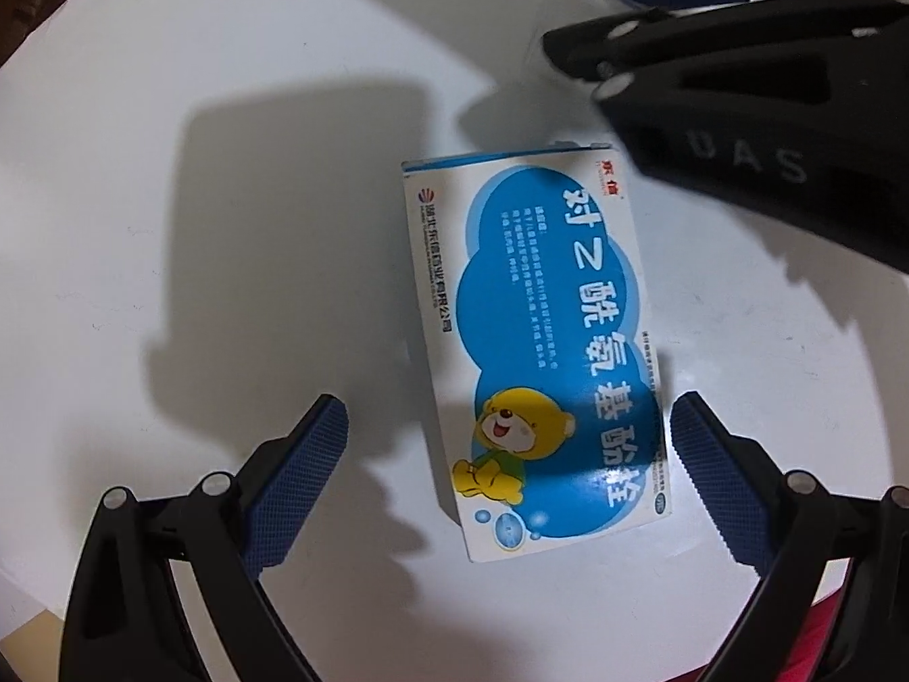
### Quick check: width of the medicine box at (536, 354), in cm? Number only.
5.9

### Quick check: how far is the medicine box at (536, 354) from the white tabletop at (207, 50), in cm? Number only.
18.2

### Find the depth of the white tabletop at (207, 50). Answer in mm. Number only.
123

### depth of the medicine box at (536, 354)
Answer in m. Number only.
0.104

